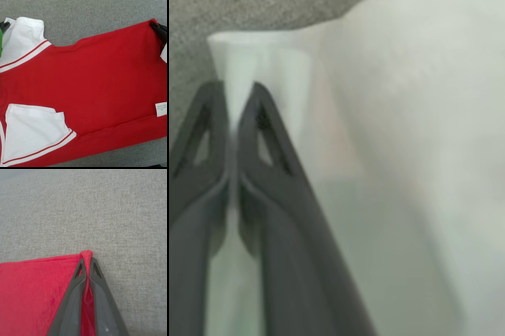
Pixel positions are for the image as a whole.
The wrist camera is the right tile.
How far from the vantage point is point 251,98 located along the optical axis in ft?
0.323

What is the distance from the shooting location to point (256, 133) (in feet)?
0.306

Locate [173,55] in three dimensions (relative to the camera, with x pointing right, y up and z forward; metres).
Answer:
(-0.035, 0.024, 0.109)

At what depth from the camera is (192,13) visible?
110mm

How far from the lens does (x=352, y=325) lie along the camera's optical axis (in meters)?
0.066

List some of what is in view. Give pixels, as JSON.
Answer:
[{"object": "white sleeve", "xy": [475, 98]}]

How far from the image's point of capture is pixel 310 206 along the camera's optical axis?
0.263ft

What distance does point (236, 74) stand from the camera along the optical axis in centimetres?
10.2

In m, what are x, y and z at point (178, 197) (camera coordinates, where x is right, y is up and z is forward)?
(-0.023, -0.005, 0.077)

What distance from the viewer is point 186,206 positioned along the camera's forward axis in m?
0.076

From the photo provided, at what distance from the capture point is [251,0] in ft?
0.374
